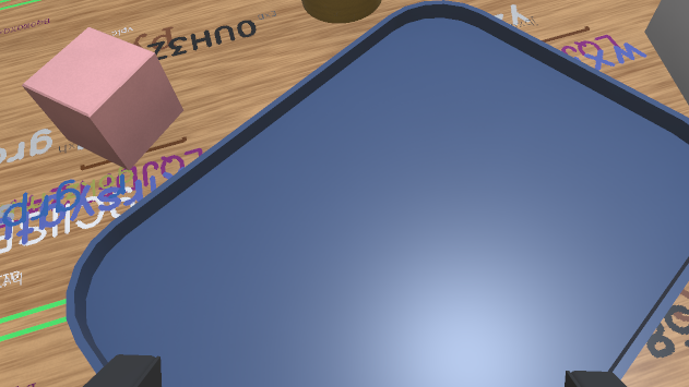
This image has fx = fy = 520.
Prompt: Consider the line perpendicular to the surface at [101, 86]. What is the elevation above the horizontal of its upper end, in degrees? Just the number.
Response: 90

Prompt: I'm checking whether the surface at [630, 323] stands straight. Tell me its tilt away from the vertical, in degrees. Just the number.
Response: 90

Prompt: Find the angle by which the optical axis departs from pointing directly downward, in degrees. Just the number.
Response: 31

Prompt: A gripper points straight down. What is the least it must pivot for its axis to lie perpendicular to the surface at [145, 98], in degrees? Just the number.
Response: 90

